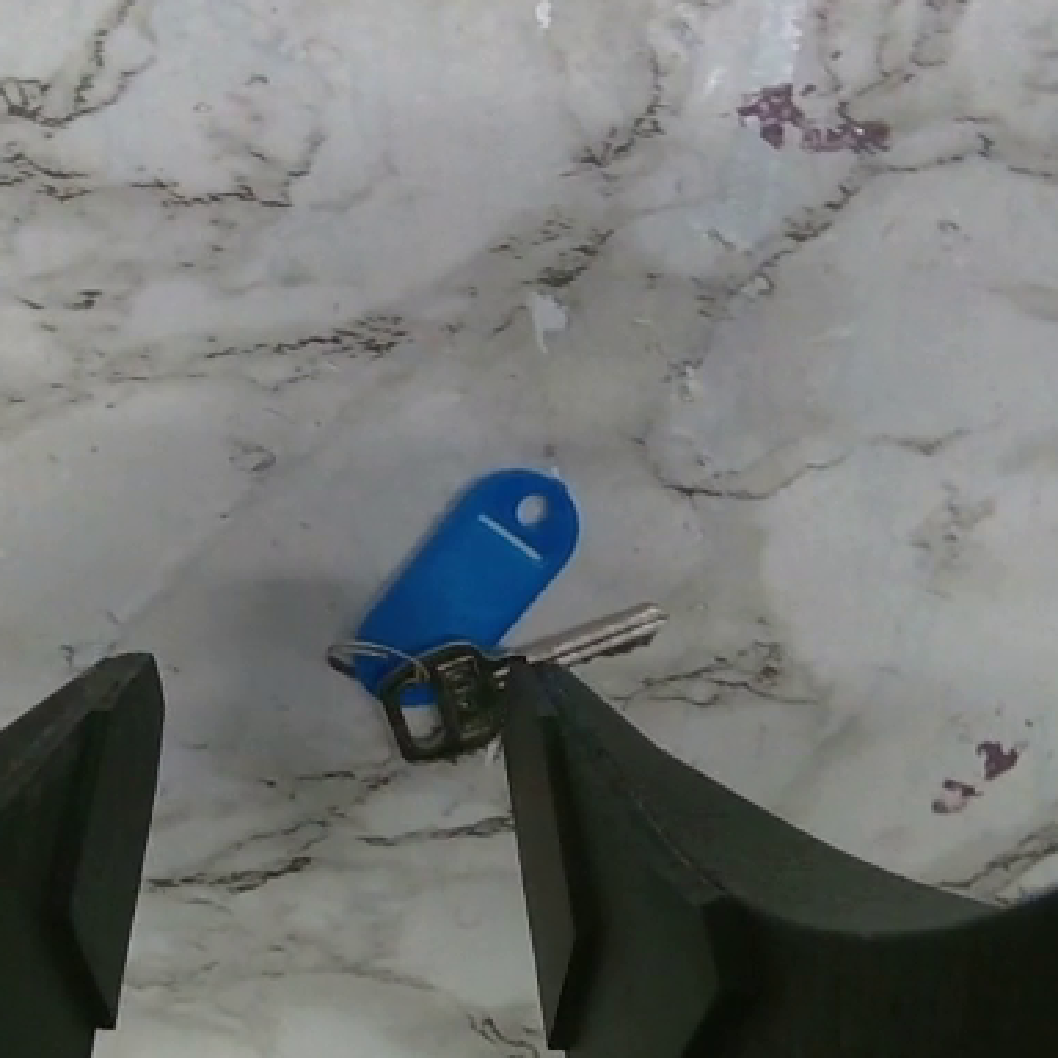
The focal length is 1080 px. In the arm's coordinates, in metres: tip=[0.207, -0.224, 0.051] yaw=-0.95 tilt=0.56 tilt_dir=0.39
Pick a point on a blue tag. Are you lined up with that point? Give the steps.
Blue tag: at (502, 541)
Spot straight below the gripper: (310, 584)
Offset right in the picture ≈ 0.032 m
Offset up in the picture ≈ 0.008 m
Picture right, in the arm's axes = (cos(yaw), sin(yaw)) = (cos(-0.95), sin(-0.95)) = (0.582, -0.813)
Picture up, in the arm's axes = (-sin(yaw), cos(yaw)) = (0.813, 0.582)
Move = offset right × picture right + offset up × picture up = 0.032 × (0.582, -0.813) + 0.008 × (0.813, 0.582) = (0.025, -0.021) m
Goal = tip + move = (0.207, -0.224) + (0.025, -0.021) = (0.232, -0.245) m
Length of the move = √(0.025² + (-0.021)²) = 0.033 m
Lined up (within 0.02 m)? 0.033 ≥ 0.02, so no
